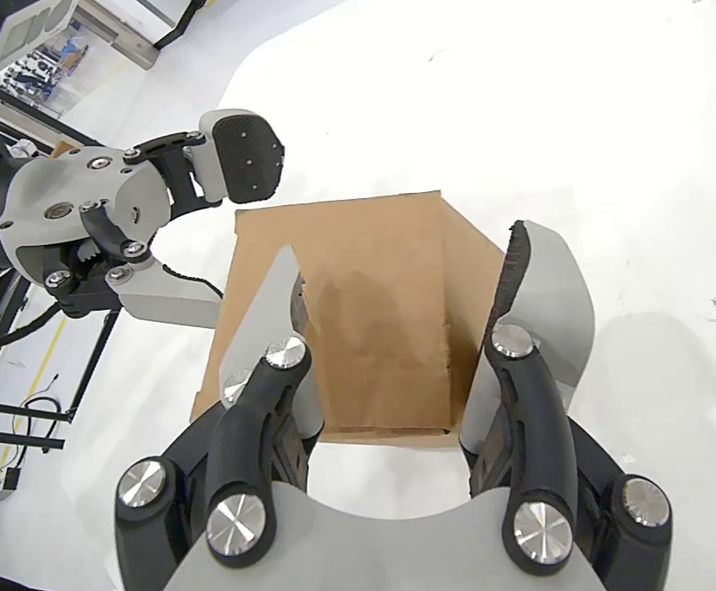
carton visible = true
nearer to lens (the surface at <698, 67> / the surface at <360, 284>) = the surface at <360, 284>
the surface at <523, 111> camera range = 9 inches
